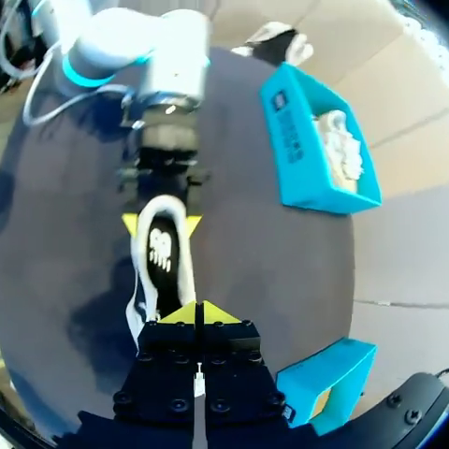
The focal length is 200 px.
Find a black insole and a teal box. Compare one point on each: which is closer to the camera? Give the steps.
Black insole: pixel (163, 238), depth ≈ 24.4 cm
Teal box: pixel (294, 98), depth ≈ 33.8 cm
Compare the depths: 24.4 < 33.8
Answer: black insole
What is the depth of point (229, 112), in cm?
41.5
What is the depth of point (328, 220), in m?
0.466
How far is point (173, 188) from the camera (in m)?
0.347
